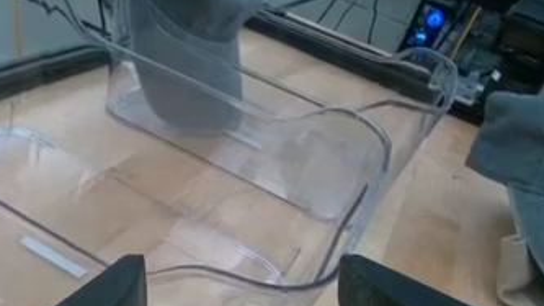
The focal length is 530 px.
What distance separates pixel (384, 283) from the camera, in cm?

9.1

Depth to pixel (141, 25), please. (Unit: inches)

14.8

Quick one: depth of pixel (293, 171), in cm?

44.7

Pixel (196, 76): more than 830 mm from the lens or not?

no

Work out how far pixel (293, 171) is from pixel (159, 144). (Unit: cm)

11.4

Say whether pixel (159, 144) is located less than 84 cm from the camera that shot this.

yes

